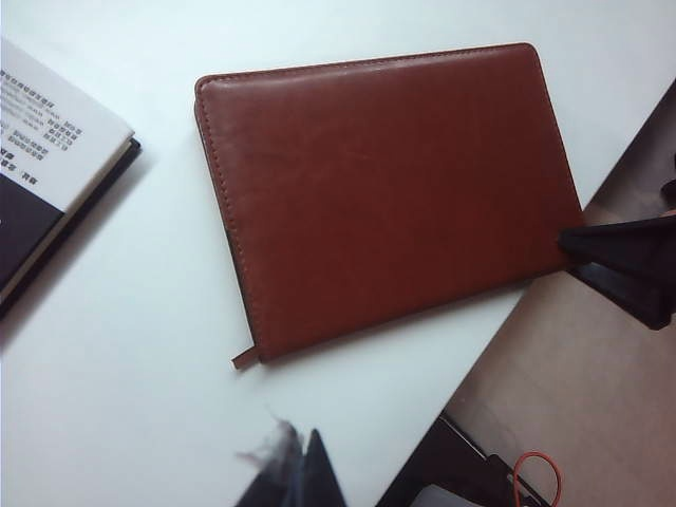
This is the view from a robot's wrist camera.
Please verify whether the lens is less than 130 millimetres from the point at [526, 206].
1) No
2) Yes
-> 1
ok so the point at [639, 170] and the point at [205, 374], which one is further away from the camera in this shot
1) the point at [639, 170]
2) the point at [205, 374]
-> 1
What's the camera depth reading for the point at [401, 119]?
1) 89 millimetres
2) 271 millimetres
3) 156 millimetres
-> 2
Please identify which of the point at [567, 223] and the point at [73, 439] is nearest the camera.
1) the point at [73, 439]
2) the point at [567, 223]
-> 1
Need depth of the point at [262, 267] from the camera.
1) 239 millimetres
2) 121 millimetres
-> 1
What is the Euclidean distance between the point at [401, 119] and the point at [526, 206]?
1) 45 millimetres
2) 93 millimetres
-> 2
